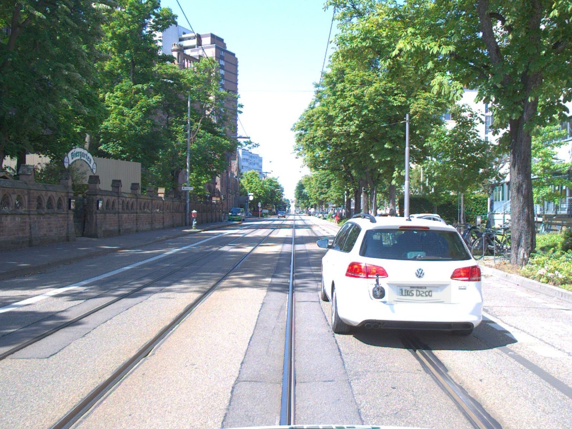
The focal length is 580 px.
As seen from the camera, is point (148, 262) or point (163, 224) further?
point (163, 224)

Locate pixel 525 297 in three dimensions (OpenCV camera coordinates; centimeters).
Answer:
(454, 150, 1081)

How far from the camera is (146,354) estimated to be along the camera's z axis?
6324 millimetres

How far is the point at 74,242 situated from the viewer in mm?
24435

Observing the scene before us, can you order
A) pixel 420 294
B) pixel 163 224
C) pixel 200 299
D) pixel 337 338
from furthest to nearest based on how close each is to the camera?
pixel 163 224, pixel 200 299, pixel 337 338, pixel 420 294

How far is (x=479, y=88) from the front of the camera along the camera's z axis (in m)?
15.8

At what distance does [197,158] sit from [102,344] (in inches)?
1937

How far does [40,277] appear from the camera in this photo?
14.6 m

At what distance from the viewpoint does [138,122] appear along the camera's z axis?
43048 millimetres

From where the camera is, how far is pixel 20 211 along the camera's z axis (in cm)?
2095

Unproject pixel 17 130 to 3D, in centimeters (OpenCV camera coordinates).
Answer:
(-1148, -343, 2503)

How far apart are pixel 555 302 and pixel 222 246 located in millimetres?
17051

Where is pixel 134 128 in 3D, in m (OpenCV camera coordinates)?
(-11.20, -6.07, 43.10)

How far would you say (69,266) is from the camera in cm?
1751

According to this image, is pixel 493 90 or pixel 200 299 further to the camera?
pixel 493 90

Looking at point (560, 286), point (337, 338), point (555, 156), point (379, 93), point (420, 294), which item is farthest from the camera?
point (555, 156)

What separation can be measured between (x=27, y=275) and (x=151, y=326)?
876 centimetres

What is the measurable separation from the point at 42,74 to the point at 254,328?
2112cm

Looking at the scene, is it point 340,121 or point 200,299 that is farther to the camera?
point 340,121

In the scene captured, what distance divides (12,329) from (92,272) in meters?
7.22

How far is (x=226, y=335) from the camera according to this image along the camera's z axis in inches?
282

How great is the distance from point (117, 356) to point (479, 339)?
402 centimetres

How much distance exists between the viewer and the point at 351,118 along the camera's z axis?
35346 millimetres
